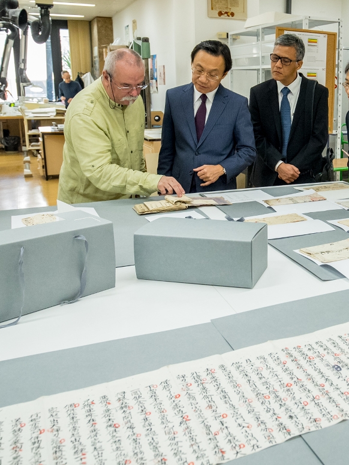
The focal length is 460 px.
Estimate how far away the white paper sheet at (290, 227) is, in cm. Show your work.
Endpoints: (244, 220), (333, 229)
Physical size: about 31.4 cm
Size in the image = sqrt((333 - 244)^2 + (229 - 220)^2) = 89 px
Distance = focal length * physical size / size in the image = 460 * 31.4 / 89 = 162.3 cm
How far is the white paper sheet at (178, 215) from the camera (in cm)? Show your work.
Endpoints: (144, 217), (200, 214)
Physical size: about 22.1 cm
Size in the image = sqrt((200 - 144)^2 + (217 - 214)^2) = 56 px
Distance = focal length * physical size / size in the image = 460 * 22.1 / 56 = 181.5 cm
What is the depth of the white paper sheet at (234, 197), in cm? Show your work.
Endpoints: (208, 197), (268, 194)
Physical size: about 27.5 cm
Size in the image = sqrt((268 - 208)^2 + (197 - 194)^2) = 60 px
Distance = focal length * physical size / size in the image = 460 * 27.5 / 60 = 210.8 cm
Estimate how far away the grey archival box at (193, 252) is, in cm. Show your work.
Endpoints: (134, 246), (267, 256)
Physical size: about 35.6 cm
Size in the image = sqrt((267 - 134)^2 + (256 - 246)^2) = 133 px
Distance = focal length * physical size / size in the image = 460 * 35.6 / 133 = 123.1 cm
